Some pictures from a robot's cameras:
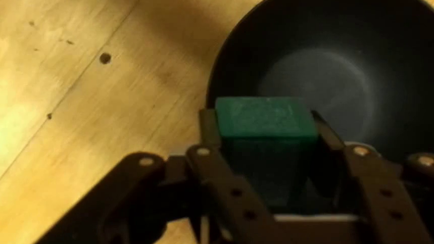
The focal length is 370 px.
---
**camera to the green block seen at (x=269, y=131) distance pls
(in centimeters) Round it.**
14

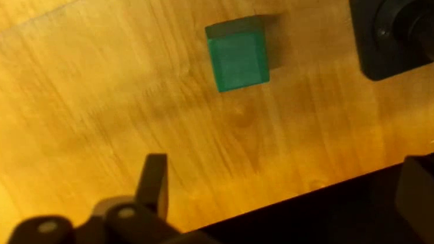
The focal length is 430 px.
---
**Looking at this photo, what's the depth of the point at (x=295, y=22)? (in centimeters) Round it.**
33

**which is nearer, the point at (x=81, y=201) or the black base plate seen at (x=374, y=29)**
black base plate seen at (x=374, y=29)

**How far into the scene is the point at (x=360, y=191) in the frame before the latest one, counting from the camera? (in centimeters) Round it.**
10

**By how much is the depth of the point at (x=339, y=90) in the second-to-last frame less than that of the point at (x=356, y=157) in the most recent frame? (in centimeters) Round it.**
7

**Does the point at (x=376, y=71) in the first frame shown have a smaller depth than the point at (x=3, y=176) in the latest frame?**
yes

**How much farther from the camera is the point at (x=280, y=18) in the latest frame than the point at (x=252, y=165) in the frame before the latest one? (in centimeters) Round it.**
18

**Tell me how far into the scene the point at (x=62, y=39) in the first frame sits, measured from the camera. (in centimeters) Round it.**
34

